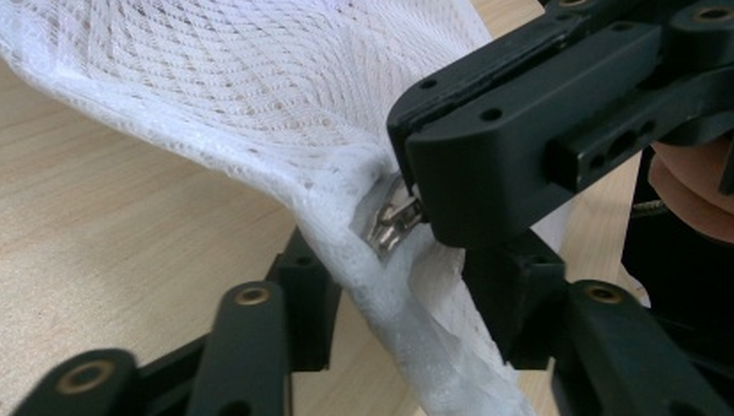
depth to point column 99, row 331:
3.9 in
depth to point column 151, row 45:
5.0 in
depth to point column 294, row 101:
6.0 in
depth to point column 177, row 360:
2.5 in
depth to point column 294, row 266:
3.0 in
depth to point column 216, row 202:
5.2 in
